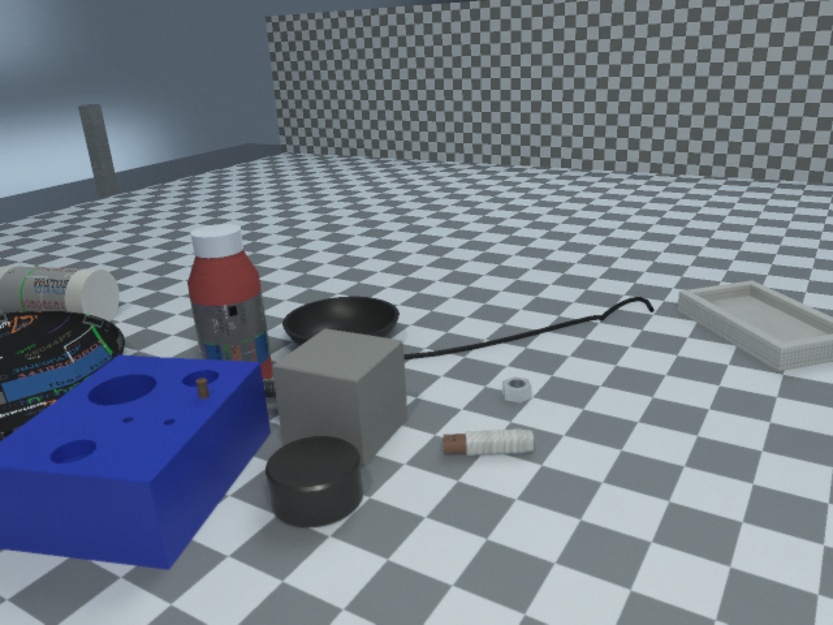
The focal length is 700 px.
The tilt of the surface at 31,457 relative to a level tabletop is 0°.
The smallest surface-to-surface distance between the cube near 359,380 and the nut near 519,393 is 6.1 cm.
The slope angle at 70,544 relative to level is 90°.
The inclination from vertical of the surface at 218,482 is 0°.
